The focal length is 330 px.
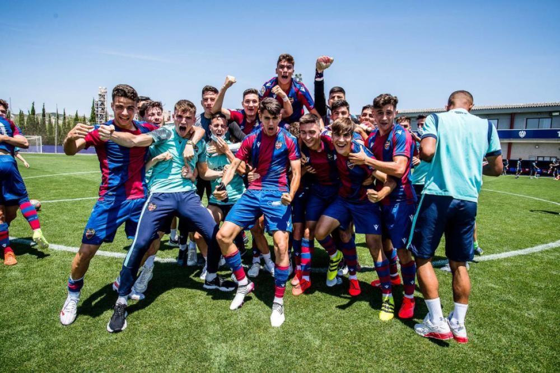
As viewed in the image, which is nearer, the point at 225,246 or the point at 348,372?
the point at 348,372

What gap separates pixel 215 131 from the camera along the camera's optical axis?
4.80 metres

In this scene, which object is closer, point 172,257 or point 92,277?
point 92,277

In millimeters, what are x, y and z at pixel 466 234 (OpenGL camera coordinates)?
(1904, -485, -3338)

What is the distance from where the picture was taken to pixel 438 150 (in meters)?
3.44

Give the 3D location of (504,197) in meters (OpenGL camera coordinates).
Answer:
(10.09, -0.48, -14.73)

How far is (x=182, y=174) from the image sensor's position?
4172 mm

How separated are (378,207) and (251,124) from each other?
2632mm

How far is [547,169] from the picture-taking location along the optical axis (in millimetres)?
35750

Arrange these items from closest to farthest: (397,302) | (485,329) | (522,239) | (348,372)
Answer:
(348,372) → (485,329) → (397,302) → (522,239)

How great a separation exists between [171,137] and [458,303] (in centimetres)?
382

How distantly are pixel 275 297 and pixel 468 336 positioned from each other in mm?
2079

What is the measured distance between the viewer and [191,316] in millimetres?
3709

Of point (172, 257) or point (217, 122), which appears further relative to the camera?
point (172, 257)

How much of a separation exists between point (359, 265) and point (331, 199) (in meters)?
1.54

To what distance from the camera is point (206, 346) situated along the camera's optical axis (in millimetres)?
3125

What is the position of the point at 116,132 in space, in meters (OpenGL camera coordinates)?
(-1.80, 0.60, -3.61)

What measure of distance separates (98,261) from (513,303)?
6034 millimetres

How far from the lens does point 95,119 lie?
2672 inches

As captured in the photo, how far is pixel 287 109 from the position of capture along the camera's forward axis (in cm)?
515

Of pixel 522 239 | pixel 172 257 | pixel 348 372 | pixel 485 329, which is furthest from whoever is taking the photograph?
pixel 522 239

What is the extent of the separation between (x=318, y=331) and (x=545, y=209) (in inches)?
472

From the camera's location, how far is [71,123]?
229ft
